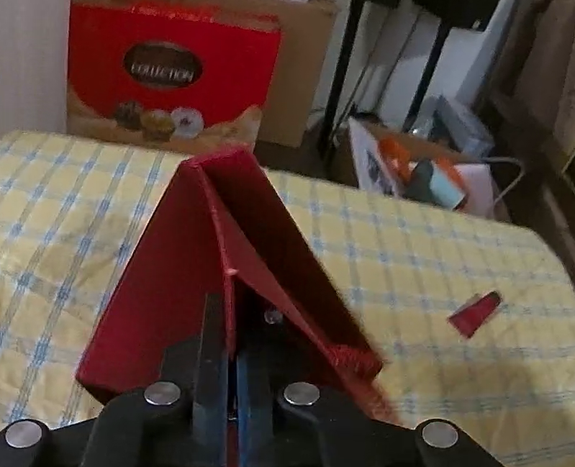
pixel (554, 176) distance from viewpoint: 70.1 cm
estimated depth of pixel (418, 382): 28.4 cm
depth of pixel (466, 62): 110.0 cm
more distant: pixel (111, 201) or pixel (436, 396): pixel (111, 201)
